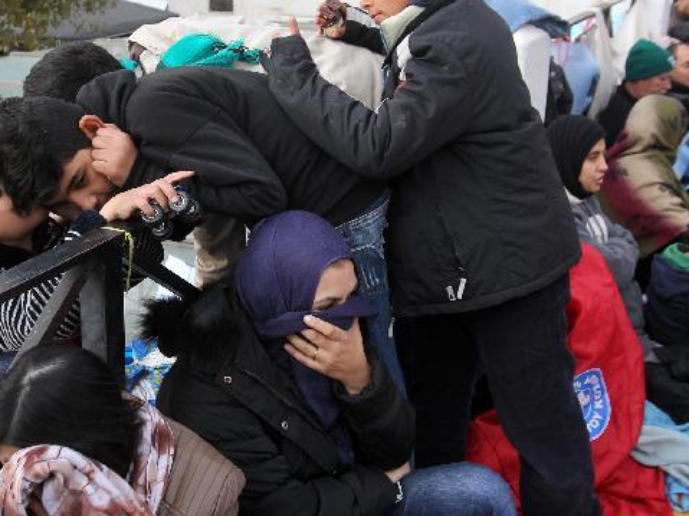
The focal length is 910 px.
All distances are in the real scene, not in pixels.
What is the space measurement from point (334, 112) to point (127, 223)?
50 centimetres

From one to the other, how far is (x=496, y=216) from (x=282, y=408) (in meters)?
0.68

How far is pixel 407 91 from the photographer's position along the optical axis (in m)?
1.98

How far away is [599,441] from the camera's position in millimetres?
2933

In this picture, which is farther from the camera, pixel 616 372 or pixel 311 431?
pixel 616 372

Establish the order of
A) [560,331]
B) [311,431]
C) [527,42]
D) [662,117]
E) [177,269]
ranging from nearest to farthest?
1. [311,431]
2. [560,331]
3. [177,269]
4. [527,42]
5. [662,117]

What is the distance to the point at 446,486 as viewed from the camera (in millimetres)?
2166

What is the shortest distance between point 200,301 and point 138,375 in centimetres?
52

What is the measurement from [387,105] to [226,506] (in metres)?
0.89

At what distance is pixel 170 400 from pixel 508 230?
34.2 inches

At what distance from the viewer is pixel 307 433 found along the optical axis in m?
1.95

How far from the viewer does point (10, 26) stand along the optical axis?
13732 mm

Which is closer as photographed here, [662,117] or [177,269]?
[177,269]

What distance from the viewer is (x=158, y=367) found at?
251 cm

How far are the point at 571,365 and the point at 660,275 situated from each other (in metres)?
1.41

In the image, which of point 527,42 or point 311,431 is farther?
point 527,42

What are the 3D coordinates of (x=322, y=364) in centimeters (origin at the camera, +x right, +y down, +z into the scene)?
(-5, 22, 192)

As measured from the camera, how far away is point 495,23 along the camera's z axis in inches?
83.3

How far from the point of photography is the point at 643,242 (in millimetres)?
4375

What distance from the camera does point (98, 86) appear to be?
201 centimetres

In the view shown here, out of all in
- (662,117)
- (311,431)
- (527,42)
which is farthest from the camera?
(662,117)

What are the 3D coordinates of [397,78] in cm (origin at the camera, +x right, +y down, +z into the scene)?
(13, -44, 224)

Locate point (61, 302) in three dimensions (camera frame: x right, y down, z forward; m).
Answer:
(-0.57, 0.09, 1.80)
